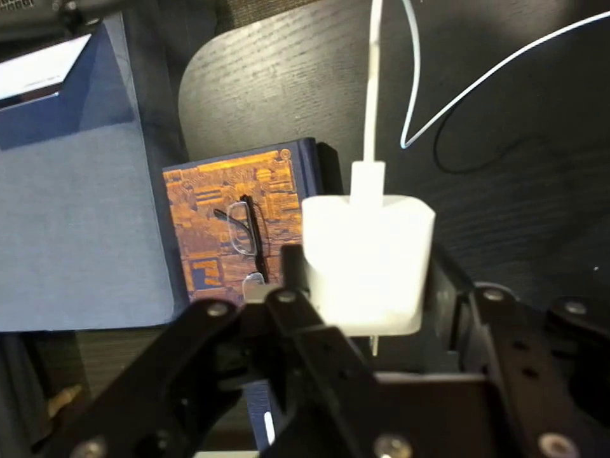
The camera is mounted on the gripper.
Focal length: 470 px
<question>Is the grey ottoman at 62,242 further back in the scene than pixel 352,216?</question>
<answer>Yes.</answer>
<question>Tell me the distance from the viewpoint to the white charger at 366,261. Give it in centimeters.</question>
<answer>~15.8 centimeters.</answer>
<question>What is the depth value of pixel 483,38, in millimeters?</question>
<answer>~434 millimeters.</answer>
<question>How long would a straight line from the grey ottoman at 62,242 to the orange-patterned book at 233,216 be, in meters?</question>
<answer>~0.621 meters.</answer>
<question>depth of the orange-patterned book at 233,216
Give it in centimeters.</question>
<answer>~46.1 centimeters.</answer>
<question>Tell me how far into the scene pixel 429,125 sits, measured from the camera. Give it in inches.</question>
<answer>~18.0 inches.</answer>
